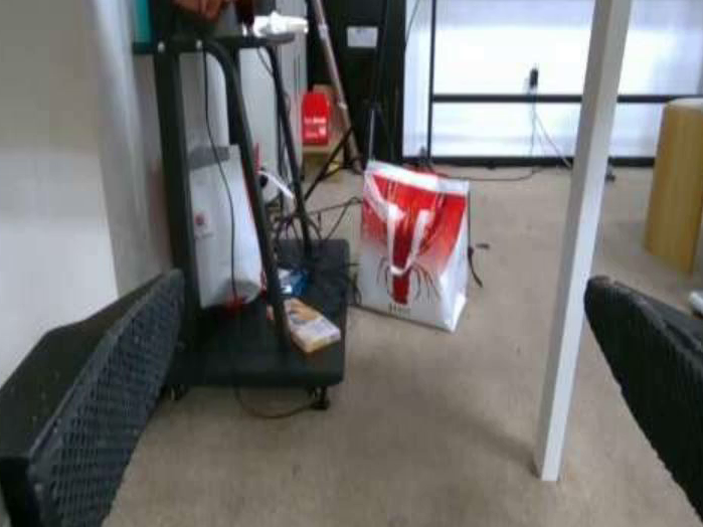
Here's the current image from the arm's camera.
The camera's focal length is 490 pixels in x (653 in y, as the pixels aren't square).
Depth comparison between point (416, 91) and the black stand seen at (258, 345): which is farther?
Point (416, 91), I'd say.

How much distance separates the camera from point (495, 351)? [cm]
Somewhere near 125.5 centimeters.

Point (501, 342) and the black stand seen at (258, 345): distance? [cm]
63.2 centimeters

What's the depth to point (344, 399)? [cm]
I'd say 109.2 centimeters.

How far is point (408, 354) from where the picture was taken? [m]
Around 1.243 meters.

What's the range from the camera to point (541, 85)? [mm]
Approximately 2887 millimeters.

